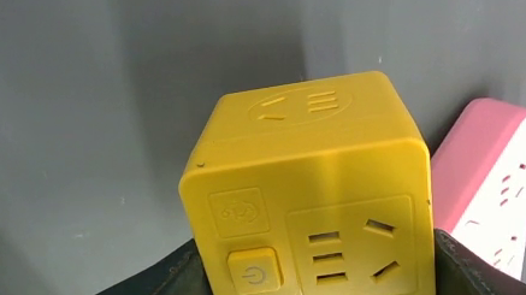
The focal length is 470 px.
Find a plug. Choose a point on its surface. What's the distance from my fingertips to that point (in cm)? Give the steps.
Where the fingertips would meet: pixel (324, 240), depth ≈ 14.9 cm
Plug: pixel (306, 182), depth ≈ 11.0 cm
Ahead = object depth − fingertip depth = 11.0 − 14.9 = -3.9 cm
Right of the fingertips ≈ -0.4 cm
Down from the fingertips ≈ -1.9 cm
Straight-line distance = √(ahead² + right² + down²) = √((-3.9)² + (-0.4)² + (-1.9)²) = 4.4 cm
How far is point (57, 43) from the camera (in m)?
0.138
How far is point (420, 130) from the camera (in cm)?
22.2
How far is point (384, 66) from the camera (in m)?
0.198
